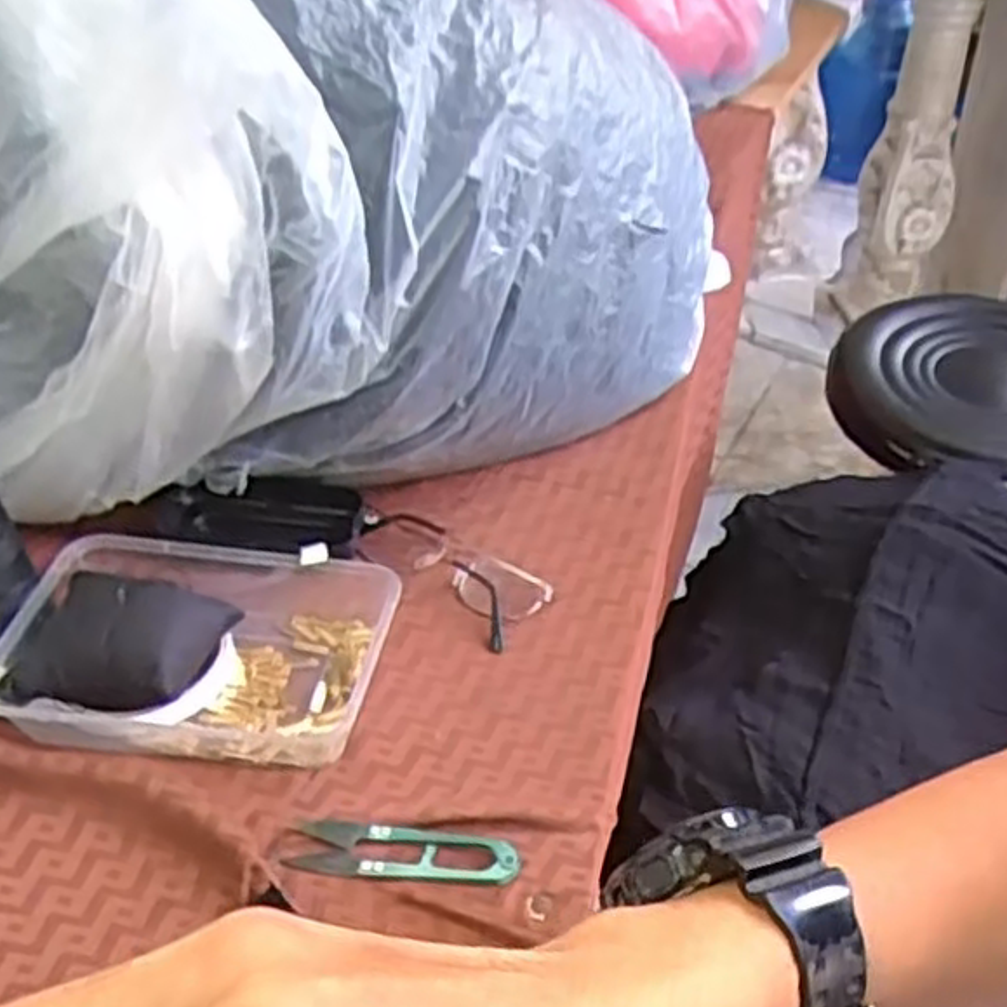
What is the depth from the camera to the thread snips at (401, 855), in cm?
48.9
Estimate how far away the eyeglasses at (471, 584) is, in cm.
61.6
